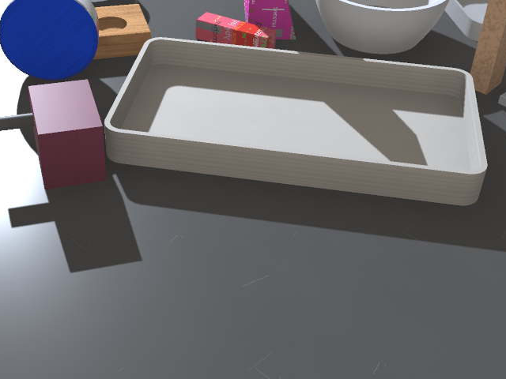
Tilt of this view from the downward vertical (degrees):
52
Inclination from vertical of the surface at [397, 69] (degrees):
0
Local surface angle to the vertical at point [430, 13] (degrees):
9
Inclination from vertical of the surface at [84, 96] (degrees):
90
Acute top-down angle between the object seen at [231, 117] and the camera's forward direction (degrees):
85
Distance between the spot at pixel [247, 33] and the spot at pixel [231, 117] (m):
0.125
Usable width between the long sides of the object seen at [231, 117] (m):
0.150
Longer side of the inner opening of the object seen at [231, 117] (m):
0.280
